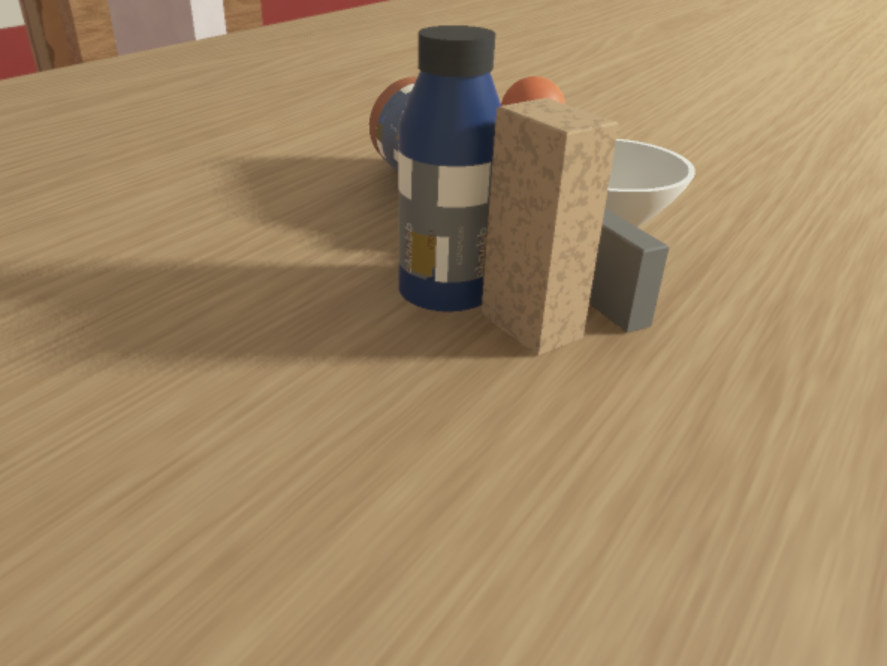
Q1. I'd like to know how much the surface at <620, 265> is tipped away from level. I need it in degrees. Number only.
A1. 90

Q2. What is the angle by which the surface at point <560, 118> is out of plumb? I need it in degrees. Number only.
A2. 90

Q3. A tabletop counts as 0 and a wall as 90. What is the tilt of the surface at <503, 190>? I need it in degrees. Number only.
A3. 90

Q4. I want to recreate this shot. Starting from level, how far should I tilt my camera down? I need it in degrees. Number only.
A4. 32

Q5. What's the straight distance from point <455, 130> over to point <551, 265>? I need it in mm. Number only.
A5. 64

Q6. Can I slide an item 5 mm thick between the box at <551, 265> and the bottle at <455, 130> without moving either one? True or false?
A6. True.

